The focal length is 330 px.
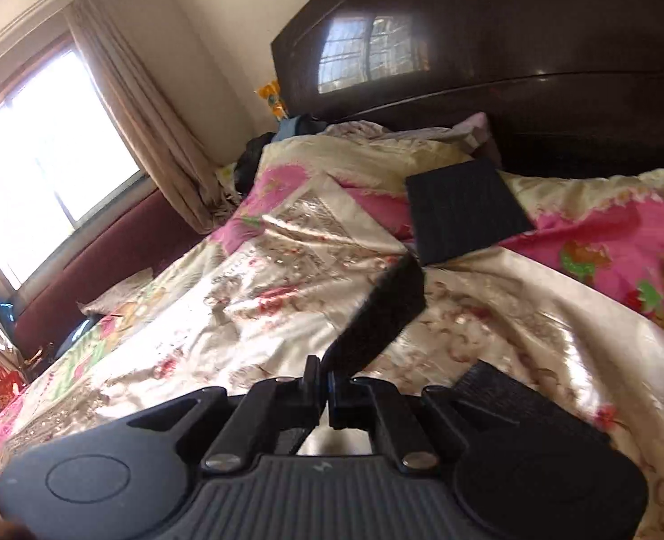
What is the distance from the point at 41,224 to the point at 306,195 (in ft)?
7.77

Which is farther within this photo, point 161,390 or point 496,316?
point 161,390

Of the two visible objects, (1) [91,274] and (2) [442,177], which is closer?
(2) [442,177]

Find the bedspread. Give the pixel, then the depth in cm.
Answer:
(259, 297), 62.0 cm

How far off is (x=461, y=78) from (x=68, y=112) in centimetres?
261.5

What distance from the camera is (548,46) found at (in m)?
0.38

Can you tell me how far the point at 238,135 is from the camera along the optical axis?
217.8 centimetres

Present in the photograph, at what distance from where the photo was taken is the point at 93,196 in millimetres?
1970

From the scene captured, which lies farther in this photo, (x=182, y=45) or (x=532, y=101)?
(x=182, y=45)

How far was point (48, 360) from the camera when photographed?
4.934 ft

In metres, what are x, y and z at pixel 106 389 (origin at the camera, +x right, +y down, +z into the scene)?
(-0.523, 0.275, 0.614)

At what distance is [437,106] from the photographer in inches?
27.52

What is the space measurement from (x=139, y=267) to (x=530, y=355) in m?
2.23

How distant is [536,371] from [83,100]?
287.5 centimetres

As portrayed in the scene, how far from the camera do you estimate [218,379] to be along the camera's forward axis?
19.10 inches

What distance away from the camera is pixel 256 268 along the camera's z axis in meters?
0.71

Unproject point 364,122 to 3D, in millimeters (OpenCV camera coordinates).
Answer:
(100, -447, 941)

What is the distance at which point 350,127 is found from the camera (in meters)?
0.94
